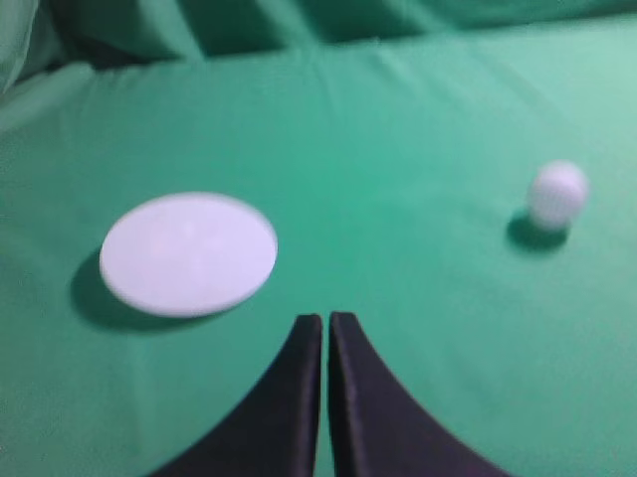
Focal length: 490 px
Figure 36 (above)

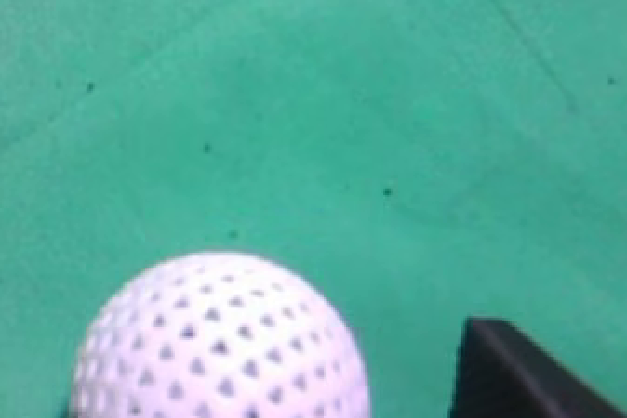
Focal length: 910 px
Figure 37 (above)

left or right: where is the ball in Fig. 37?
Left.
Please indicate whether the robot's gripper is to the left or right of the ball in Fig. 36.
Left.
